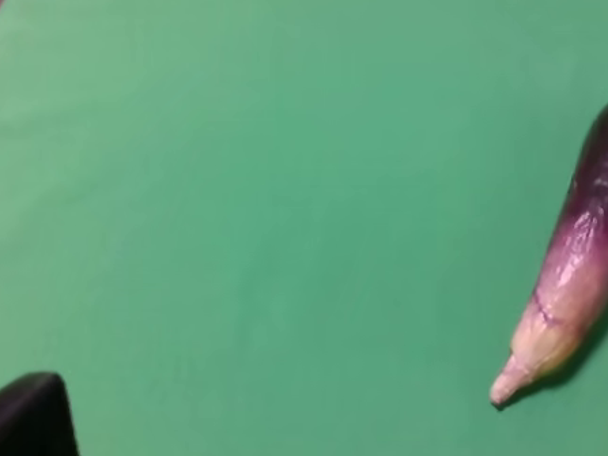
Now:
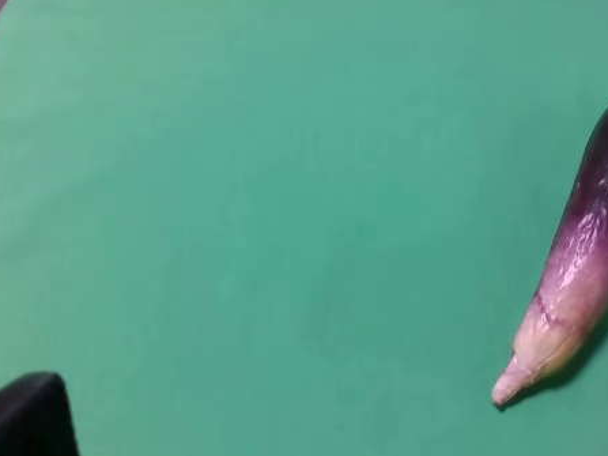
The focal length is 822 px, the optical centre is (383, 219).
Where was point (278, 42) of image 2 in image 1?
[275, 41]
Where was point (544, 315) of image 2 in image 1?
[542, 314]
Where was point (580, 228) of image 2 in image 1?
[576, 227]
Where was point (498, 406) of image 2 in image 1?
[496, 405]
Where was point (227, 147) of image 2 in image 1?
[225, 147]
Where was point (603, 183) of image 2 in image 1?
[599, 182]
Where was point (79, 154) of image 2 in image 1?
[76, 154]
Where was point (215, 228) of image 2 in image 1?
[213, 227]
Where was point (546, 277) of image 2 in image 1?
[543, 275]
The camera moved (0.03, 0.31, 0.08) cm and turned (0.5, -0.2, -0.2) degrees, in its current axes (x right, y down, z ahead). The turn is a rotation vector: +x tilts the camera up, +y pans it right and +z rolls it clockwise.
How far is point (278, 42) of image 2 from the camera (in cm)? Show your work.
Match in image 1: (275, 41)
Lens distortion: small
With the camera's turn undone = (275, 41) rotated by (-0.5, 0.2, 0.2) degrees = (279, 48)
Parallax in y = 48 - 42 = 6 px, too small to triangulate
Depth by eye ~ 44.7 cm
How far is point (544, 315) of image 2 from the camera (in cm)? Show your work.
Match in image 1: (542, 314)
Lens distortion: small
With the camera's turn undone = (542, 314) rotated by (-0.5, 0.2, 0.2) degrees = (545, 322)
Parallax in y = 322 - 315 = 7 px, too small to triangulate
Depth by eye ~ 34.7 cm
